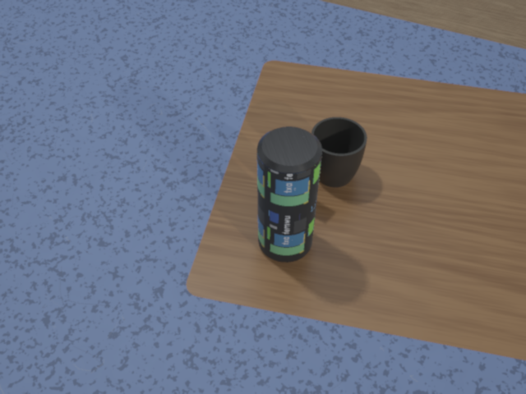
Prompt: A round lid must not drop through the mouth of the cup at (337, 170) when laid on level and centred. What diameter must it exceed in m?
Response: 0.051

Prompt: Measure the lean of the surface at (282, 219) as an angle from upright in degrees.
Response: 0

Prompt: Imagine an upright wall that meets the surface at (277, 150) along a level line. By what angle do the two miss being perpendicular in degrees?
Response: 0

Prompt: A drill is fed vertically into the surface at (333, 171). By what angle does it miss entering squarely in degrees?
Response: 84

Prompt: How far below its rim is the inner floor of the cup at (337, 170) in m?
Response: 0.053

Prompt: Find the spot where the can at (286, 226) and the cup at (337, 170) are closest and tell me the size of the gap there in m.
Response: 0.052

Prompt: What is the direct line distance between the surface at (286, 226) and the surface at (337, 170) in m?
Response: 0.109

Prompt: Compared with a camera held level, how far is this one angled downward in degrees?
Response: 50

